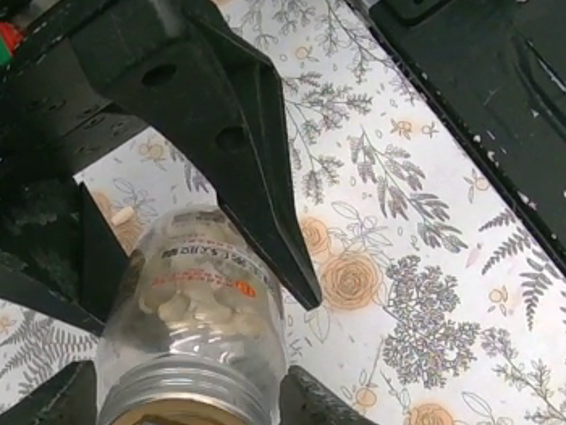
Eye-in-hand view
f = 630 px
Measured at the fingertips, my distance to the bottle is 1.4 centimeters.
